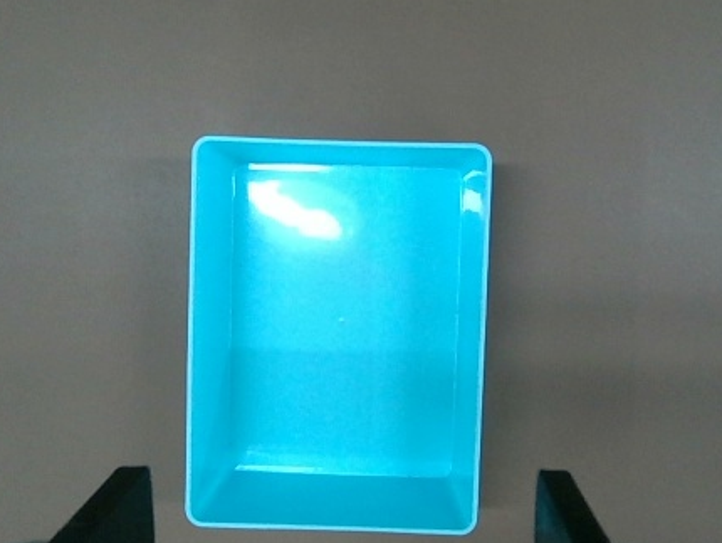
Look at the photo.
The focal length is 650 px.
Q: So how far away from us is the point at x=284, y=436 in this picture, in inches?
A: 25.2in
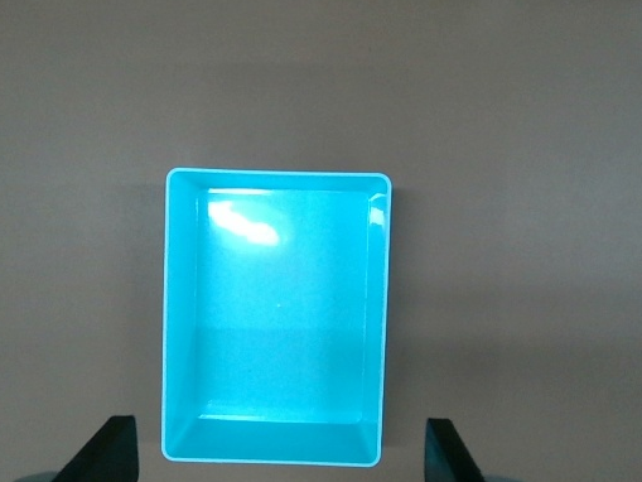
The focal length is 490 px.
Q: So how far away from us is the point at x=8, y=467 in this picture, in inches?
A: 24.3in
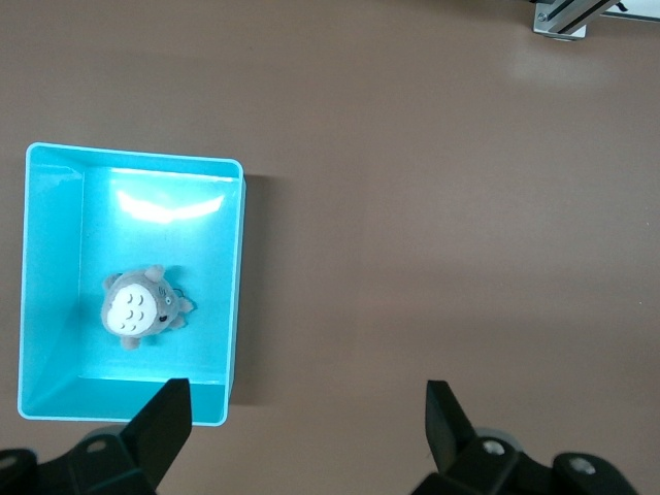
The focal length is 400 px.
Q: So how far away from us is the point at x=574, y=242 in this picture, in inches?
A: 24.1in
